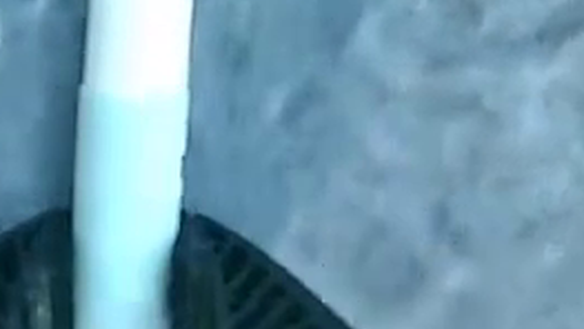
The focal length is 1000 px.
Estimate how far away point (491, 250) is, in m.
0.115
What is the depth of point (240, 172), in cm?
11.2
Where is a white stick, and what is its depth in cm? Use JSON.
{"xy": [132, 118], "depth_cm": 10.3}
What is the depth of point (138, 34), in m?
0.102
